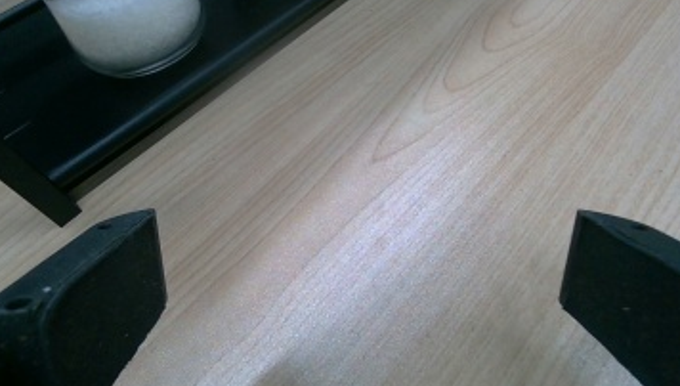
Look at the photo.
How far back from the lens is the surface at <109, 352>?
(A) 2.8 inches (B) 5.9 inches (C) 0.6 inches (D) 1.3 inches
(A) 2.8 inches

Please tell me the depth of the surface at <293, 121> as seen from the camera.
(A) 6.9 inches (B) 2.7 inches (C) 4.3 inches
(A) 6.9 inches

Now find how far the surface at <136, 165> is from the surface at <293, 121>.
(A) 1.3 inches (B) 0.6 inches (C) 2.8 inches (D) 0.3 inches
(C) 2.8 inches

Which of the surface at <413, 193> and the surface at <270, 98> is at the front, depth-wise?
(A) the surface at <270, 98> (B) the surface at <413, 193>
(B) the surface at <413, 193>

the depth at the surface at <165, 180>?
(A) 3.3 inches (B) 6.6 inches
(B) 6.6 inches

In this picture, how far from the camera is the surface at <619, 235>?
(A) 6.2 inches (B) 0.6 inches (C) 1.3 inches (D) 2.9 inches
(D) 2.9 inches

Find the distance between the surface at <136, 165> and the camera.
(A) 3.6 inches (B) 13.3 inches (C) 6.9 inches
(C) 6.9 inches

